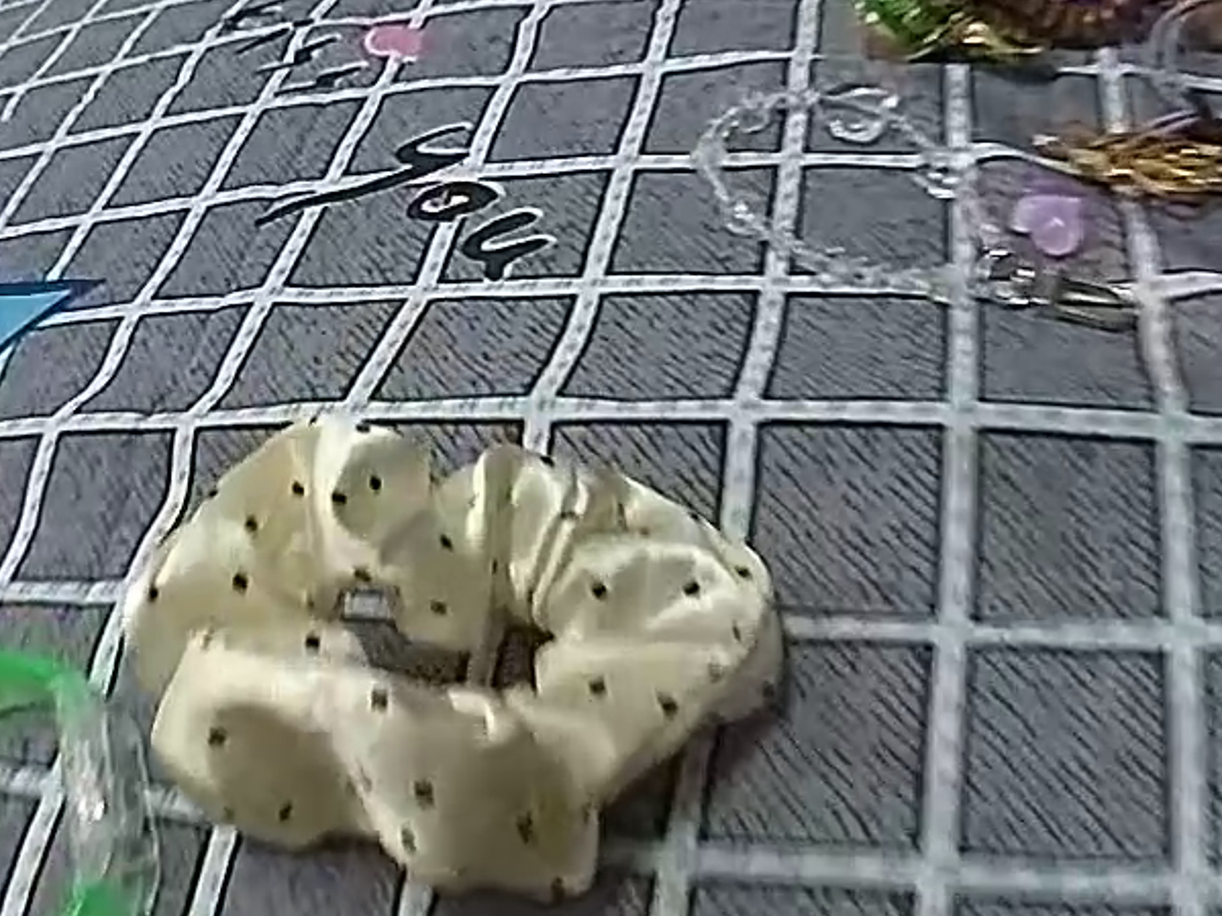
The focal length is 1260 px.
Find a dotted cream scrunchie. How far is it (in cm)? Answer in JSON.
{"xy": [276, 727], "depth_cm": 16.3}
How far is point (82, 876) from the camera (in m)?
0.206
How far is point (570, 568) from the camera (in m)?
0.197
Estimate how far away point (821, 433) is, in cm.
22.8
